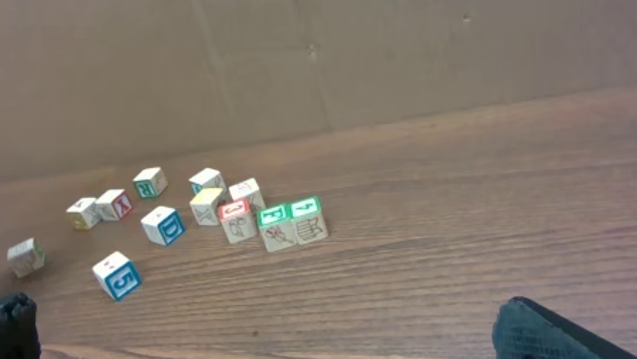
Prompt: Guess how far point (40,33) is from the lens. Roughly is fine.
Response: Looks like 0.68 metres.

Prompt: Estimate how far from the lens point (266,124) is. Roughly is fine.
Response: About 0.68 metres from the camera.

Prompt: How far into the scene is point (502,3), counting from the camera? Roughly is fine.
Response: The camera is 0.53 metres from point (502,3).

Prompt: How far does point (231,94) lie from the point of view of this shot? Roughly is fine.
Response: That's 0.66 metres.

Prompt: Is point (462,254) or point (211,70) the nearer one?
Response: Point (462,254) is nearer.

